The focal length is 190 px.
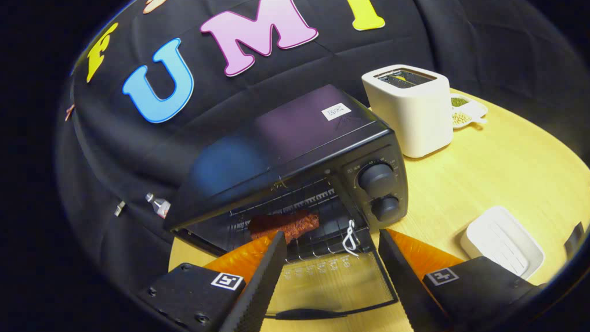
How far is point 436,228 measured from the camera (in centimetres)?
19.7

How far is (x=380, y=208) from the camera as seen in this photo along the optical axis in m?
0.184

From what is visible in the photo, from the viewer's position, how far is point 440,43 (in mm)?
464

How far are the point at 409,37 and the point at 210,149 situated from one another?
828 mm

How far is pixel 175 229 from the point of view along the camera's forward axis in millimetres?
213

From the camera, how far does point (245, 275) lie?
84mm

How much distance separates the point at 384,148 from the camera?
0.150 m

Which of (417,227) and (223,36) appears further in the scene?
(223,36)

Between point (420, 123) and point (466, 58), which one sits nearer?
point (420, 123)

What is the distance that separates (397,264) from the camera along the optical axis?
0.279ft

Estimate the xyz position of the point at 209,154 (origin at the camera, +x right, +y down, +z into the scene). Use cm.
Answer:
(-15.3, -2.2, 31.5)

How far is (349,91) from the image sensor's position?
613mm

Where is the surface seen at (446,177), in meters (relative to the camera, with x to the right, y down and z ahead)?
(0.248, 0.027, 0.243)

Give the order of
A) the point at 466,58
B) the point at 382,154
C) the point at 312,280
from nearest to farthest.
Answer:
the point at 382,154
the point at 312,280
the point at 466,58

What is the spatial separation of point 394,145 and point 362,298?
22.5 cm

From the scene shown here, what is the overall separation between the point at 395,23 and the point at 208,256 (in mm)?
1066

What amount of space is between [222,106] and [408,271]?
67.9 cm

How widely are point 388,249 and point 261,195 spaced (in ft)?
0.385

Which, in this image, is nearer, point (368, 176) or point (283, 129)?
point (368, 176)

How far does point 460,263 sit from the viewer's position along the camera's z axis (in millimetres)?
55

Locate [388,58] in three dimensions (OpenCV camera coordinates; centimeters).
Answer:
(33.4, -46.7, 54.5)

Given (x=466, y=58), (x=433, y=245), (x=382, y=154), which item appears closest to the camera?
(x=382, y=154)

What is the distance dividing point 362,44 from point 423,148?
51.2 centimetres
